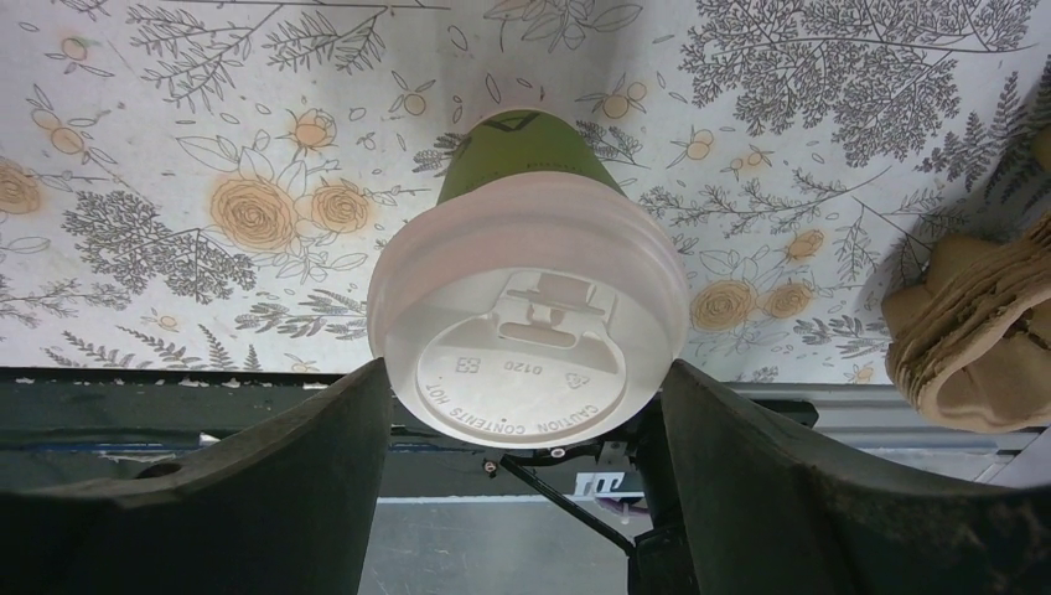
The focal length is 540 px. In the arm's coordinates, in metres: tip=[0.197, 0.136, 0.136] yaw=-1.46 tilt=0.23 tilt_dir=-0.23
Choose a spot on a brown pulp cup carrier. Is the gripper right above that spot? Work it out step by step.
Brown pulp cup carrier: at (968, 321)
Spot straight below the gripper: (527, 368)
Gap right in the image ~ 0.218 m
Gap up in the image ~ -0.060 m, ignoring height (the point only appears above the landing spot because of the viewpoint)
Image right, in the arm's axes = (cos(yaw), sin(yaw)) = (cos(-1.46), sin(-1.46)) = (0.111, -0.994)
Image up, in the arm's axes = (-sin(yaw), cos(yaw)) = (0.994, 0.111)
Move = gap right * image right + gap up * image up = 0.218 * (0.111, -0.994) + (-0.060) * (0.994, 0.111) = (-0.035, -0.223) m
New position = tip + move = (0.197, 0.136) + (-0.035, -0.223) = (0.162, -0.087) m
Length of the move = sqrt((-0.035)**2 + (-0.223)**2) = 0.226 m
Lined up (within 0.02 m)? 0.226 >= 0.02, so no
